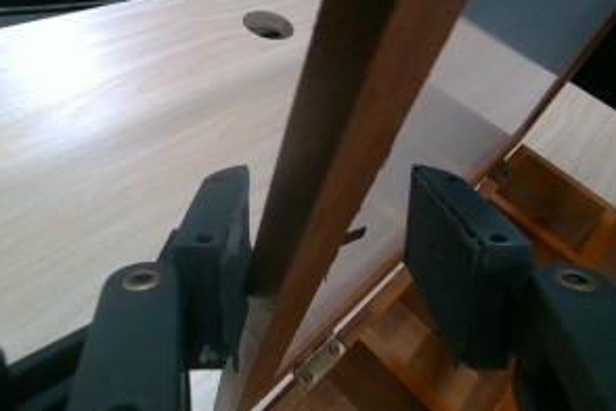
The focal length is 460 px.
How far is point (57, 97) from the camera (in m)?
0.309
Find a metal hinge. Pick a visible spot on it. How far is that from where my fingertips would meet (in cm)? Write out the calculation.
Where the fingertips would meet: at (323, 204), depth ≈ 11.4 cm
Metal hinge: at (325, 355), depth ≈ 17.9 cm
Ahead = object depth − fingertip depth = 17.9 − 11.4 = 6.5 cm
Right of the fingertips ≈ 0.6 cm
Down from the fingertips ≈ 6.4 cm
Straight-line distance = √(ahead² + right² + down²) = √(6.5² + 0.6² + 6.4²) = 9.1 cm
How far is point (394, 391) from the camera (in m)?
0.184
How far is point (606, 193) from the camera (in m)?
0.378
